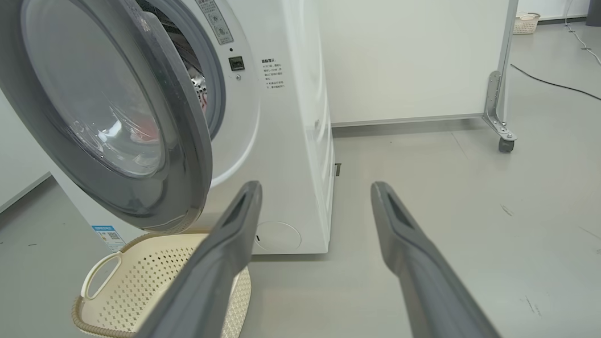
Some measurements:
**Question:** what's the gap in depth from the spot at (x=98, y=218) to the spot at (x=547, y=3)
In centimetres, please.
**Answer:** roughly 143.1cm

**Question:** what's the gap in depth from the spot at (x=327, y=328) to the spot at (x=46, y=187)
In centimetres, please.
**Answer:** roughly 64.2cm

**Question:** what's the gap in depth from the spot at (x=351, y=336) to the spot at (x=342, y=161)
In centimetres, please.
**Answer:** roughly 47.8cm

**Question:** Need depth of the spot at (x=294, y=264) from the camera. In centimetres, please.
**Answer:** roughly 62.5cm

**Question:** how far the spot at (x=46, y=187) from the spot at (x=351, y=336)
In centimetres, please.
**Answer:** roughly 132.6cm

